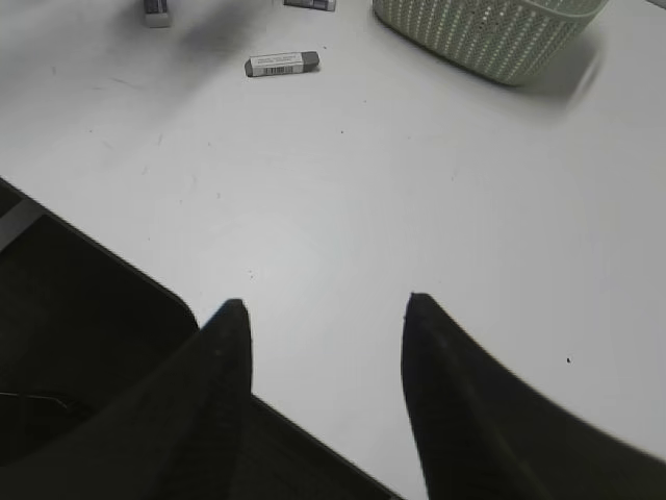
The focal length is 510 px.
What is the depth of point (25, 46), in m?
0.43
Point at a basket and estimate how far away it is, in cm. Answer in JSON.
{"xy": [489, 31], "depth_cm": 42.3}
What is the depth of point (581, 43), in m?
0.51
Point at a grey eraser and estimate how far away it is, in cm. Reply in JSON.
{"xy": [282, 65], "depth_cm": 43.9}
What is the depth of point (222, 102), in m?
0.42
